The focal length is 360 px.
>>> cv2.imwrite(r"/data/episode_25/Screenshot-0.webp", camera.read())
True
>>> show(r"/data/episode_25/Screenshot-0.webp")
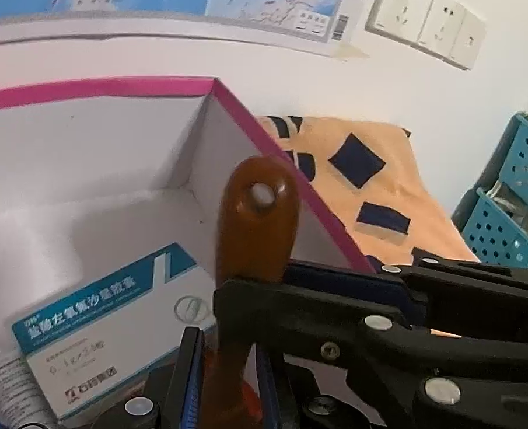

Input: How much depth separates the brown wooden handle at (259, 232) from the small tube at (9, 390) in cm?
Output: About 3.8 cm.
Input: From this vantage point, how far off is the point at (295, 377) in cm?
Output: Estimated at 8.7 cm.
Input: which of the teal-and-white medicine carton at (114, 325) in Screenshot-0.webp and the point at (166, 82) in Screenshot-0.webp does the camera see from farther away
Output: The point at (166, 82) in Screenshot-0.webp, I'd say.
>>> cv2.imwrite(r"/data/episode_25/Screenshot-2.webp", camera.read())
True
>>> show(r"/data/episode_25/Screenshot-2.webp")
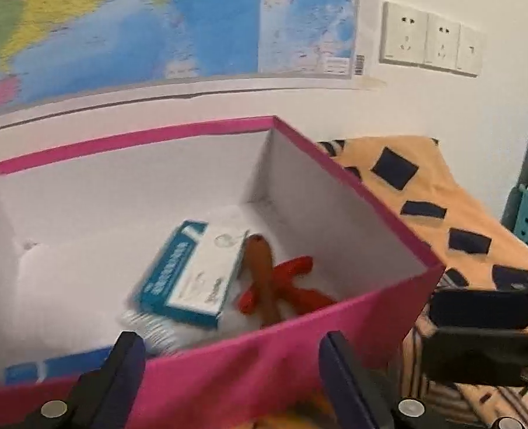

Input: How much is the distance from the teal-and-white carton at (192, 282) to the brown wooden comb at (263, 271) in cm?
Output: Somewhere around 6.1 cm.
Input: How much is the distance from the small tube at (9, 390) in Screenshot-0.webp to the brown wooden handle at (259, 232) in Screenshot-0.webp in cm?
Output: Around 16.0 cm.
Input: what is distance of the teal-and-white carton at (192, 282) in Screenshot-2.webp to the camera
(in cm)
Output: About 27.2 cm from the camera.
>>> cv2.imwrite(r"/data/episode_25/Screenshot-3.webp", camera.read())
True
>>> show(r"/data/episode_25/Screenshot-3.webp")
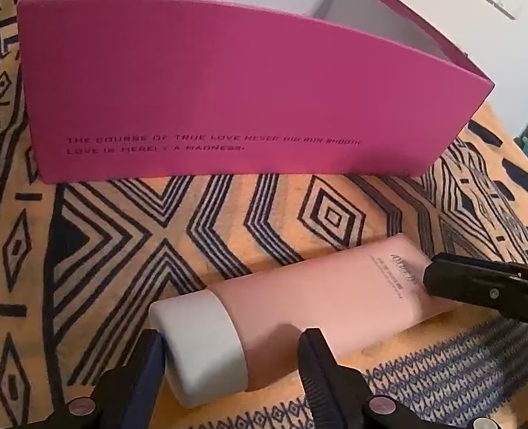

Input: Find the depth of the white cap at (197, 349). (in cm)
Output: About 10.9 cm.
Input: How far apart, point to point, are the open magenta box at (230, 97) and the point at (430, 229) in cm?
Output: Looks like 17.1 cm.
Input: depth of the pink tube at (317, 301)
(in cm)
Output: The camera is 13.9 cm from the pink tube at (317, 301).
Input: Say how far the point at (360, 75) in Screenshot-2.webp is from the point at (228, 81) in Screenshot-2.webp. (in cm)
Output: My estimate is 18.5 cm.
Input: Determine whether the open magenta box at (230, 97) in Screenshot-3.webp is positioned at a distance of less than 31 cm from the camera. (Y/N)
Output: Y.
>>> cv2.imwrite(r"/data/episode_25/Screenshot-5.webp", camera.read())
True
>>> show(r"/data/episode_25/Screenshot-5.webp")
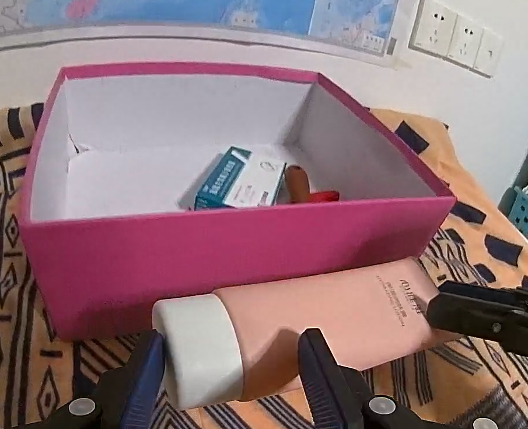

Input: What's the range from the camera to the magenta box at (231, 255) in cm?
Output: Somewhere near 20.1 cm.
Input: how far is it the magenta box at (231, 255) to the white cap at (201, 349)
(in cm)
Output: I get 9.3 cm.
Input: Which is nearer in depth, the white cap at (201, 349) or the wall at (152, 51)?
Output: It looks like the white cap is nearer.
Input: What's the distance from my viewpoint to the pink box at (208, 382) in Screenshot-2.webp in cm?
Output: Looks like 15.4 cm.
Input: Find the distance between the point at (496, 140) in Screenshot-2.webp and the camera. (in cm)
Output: About 65.4 cm.
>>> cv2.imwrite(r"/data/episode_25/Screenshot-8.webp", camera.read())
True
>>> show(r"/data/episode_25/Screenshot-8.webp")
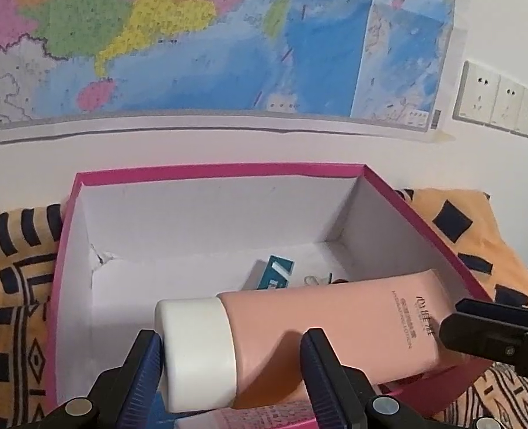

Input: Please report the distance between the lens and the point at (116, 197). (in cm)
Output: Somewhere near 30.7 cm.
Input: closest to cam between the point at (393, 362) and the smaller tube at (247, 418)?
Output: I'd say the point at (393, 362).
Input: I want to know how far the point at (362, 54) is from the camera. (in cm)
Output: It's 36.4 cm away.
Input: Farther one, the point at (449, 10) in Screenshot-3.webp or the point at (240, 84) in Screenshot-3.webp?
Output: The point at (449, 10) in Screenshot-3.webp is the more distant one.
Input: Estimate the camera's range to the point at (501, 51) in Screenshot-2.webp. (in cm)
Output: I'd estimate 52.9 cm.
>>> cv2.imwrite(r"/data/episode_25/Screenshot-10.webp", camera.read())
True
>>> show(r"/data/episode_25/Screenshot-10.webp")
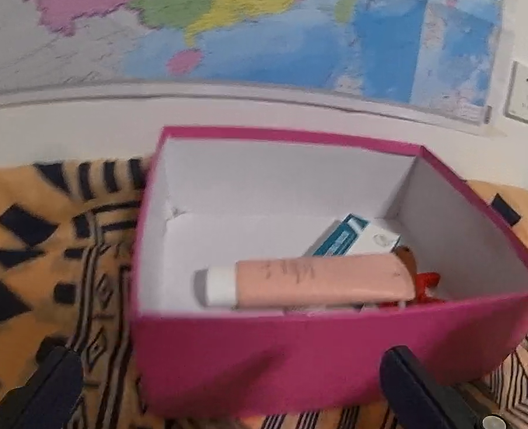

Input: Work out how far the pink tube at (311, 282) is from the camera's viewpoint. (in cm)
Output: 27.5 cm.
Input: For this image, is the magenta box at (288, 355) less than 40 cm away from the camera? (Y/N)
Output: Y.
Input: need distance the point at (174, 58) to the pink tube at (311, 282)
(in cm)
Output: ~26.5 cm
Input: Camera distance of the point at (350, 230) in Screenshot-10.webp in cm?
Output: It's roughly 36.9 cm from the lens.
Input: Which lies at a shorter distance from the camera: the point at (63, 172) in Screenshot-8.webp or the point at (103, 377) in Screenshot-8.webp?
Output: The point at (103, 377) in Screenshot-8.webp.
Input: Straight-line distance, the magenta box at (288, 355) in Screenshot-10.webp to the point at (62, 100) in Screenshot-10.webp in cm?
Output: Somewhere around 35.5 cm.
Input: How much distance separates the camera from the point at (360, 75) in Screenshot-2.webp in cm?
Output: Somewhere near 44.5 cm.
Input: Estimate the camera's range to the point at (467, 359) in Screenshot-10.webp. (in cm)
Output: Maybe 21.9 cm.
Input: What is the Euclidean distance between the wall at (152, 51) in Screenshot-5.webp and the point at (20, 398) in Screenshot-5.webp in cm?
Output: It's about 36.6 cm.
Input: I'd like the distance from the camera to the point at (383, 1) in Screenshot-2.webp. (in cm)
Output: That's 39.6 cm.
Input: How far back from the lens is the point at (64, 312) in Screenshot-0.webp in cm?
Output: About 16.8 cm.
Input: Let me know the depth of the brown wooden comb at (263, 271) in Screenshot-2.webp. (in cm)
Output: Roughly 29.8 cm.
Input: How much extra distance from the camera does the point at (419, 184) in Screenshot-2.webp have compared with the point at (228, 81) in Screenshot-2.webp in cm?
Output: 11.4 cm behind.
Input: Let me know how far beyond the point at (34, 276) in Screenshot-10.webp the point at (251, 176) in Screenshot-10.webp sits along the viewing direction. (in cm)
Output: I'd say 8.9 cm.
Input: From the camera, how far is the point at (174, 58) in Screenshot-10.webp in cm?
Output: That's 34.8 cm.
